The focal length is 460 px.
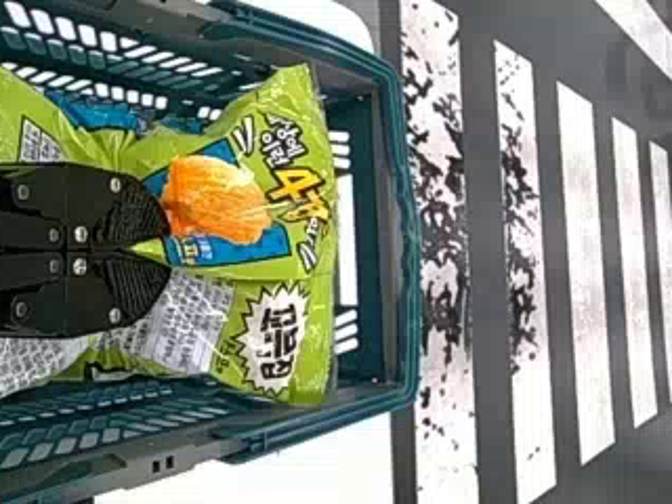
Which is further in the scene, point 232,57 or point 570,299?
point 570,299

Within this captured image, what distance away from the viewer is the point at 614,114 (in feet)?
11.459

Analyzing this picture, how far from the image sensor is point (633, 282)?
11.438 ft

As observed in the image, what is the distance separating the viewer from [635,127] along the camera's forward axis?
3.823m

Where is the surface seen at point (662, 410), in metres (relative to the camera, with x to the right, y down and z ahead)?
(2.617, 1.276, 3.767)

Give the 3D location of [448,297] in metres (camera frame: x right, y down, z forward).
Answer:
(0.455, 0.184, 1.884)

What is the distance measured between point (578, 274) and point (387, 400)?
2.937 m

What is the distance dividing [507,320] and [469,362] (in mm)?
371

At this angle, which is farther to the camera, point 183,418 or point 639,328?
point 639,328

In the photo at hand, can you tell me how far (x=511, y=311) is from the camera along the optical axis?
2.226 metres

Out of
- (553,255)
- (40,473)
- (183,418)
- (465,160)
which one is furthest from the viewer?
(553,255)

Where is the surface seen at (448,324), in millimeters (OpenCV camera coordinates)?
(452, 294, 1871)

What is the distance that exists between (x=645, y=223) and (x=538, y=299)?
2.068m

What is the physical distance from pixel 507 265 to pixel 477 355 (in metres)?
0.491

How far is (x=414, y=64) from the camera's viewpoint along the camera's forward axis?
1841 millimetres

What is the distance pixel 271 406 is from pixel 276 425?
14 mm

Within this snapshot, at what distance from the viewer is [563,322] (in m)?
2.616

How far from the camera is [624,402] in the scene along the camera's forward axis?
319.3 cm

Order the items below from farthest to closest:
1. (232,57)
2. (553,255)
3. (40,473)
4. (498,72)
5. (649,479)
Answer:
(649,479)
(553,255)
(498,72)
(232,57)
(40,473)

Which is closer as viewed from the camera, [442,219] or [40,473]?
[40,473]

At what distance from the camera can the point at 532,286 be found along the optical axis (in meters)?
2.388

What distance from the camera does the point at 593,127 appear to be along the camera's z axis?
10.367 ft

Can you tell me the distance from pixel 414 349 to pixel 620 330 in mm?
3562
